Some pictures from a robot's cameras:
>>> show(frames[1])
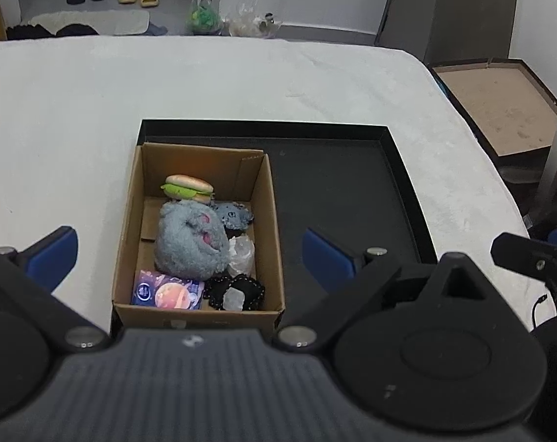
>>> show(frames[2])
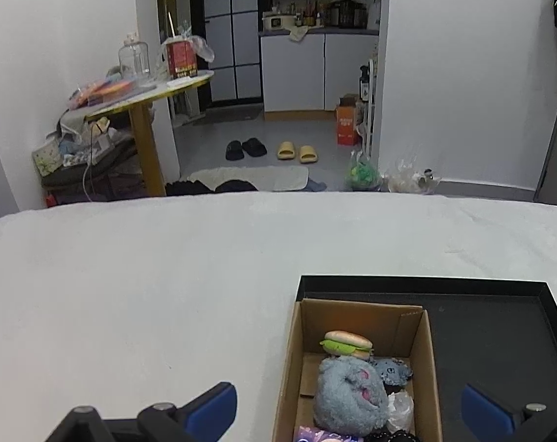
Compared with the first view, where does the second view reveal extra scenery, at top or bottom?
top
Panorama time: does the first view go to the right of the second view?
yes
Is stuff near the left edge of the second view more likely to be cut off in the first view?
yes
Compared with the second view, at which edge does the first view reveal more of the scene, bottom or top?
bottom
